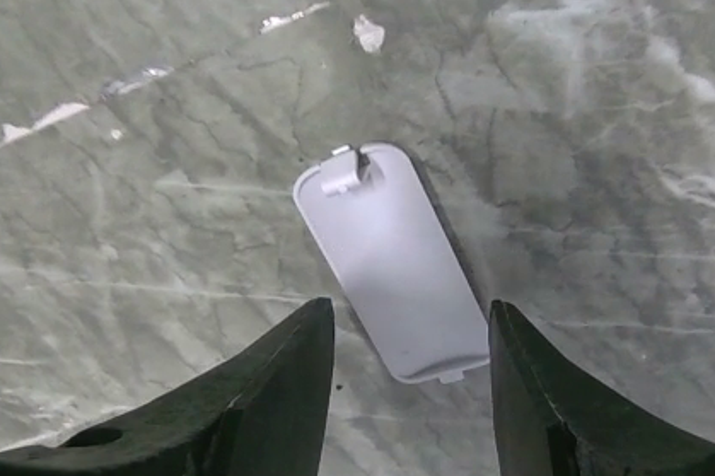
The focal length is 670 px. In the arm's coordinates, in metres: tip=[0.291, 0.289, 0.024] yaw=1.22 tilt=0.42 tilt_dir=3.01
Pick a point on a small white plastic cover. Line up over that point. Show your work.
Small white plastic cover: pixel (362, 203)
Spot straight below the gripper: (412, 294)
Error right in the picture ≈ -0.011 m
Error up in the picture ≈ 0.024 m
Picture right, in the arm's axes = (cos(yaw), sin(yaw)) = (cos(1.22), sin(1.22)) = (0.344, 0.939)
Picture up, in the arm's axes = (-sin(yaw), cos(yaw)) = (-0.939, 0.344)
Move = error right * picture right + error up * picture up = -0.011 * (0.344, 0.939) + 0.024 * (-0.939, 0.344) = (-0.026, -0.002) m
Goal = tip + move = (0.291, 0.289) + (-0.026, -0.002) = (0.265, 0.287) m
Length of the move = sqrt((-0.026)^2 + (-0.002)^2) = 0.026 m
Already lined up (within 0.02 m)? 0.026 >= 0.02, so no
